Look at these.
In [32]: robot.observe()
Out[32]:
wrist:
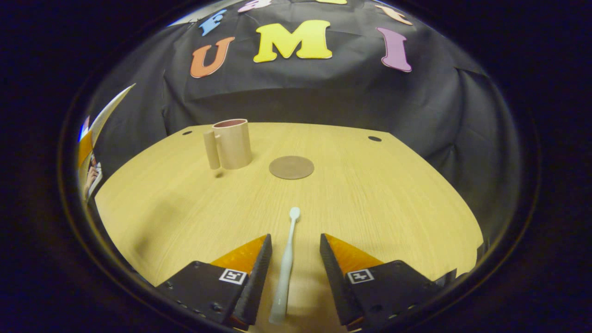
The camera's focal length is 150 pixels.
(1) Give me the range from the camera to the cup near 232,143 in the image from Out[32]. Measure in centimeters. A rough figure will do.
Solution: about 28 cm
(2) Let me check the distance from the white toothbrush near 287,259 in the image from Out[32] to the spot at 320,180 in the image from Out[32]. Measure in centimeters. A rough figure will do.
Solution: about 18 cm
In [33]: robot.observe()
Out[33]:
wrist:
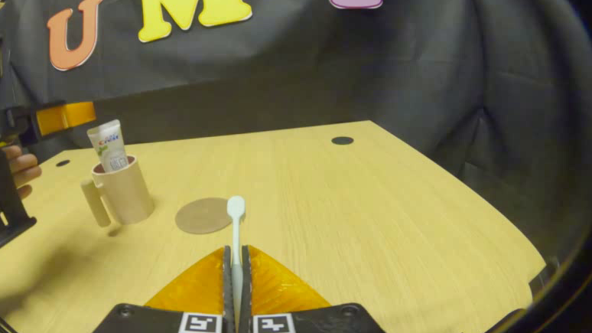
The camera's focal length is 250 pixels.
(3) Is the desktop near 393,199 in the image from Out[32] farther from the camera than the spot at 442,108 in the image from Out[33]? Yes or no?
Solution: no
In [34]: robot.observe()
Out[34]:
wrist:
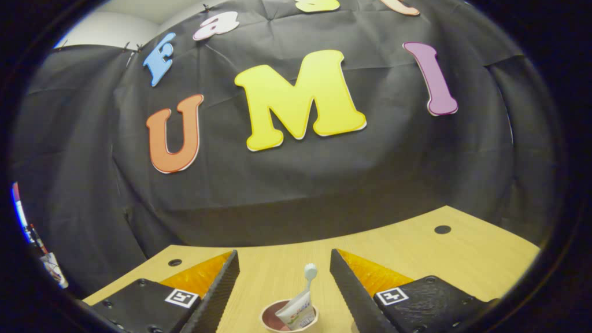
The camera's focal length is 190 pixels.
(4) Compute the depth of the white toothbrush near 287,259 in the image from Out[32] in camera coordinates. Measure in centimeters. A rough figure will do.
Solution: about 13 cm
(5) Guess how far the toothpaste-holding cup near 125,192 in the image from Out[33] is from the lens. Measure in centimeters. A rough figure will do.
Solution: about 29 cm
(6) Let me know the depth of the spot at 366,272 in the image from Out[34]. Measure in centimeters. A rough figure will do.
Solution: about 10 cm
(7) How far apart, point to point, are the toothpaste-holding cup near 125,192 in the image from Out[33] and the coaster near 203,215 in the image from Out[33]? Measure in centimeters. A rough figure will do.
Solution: about 13 cm
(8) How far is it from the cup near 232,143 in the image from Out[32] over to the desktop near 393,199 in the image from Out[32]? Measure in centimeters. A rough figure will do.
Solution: about 33 cm
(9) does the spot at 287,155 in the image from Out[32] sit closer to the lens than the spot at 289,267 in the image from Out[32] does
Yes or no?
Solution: no
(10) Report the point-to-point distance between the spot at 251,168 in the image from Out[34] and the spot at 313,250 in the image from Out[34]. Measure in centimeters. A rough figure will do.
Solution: about 35 cm
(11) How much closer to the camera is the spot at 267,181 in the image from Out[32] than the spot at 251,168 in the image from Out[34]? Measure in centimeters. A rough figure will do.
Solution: 30 cm
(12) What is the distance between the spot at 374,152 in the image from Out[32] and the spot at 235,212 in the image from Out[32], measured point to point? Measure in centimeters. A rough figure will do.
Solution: about 42 cm
